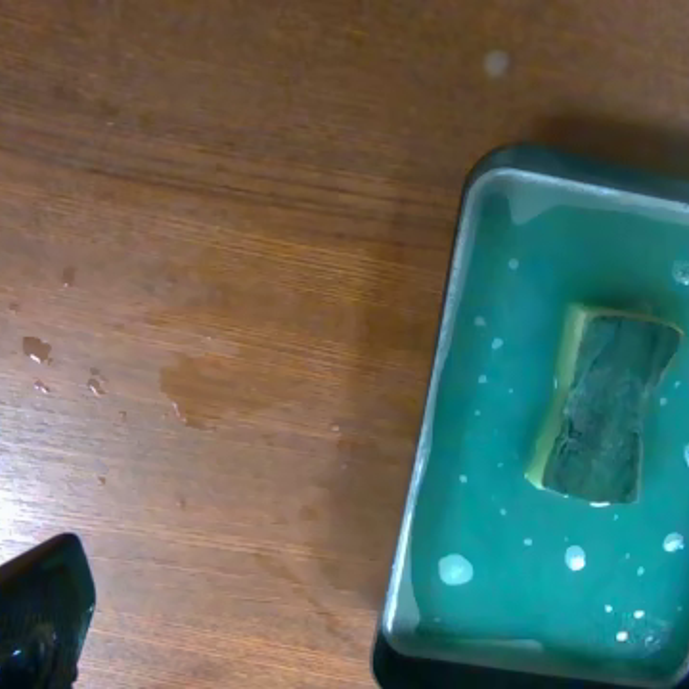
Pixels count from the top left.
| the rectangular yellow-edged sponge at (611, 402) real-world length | 94 millimetres |
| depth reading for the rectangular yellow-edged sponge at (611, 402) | 296 millimetres |
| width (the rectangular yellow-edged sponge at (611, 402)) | 46 millimetres |
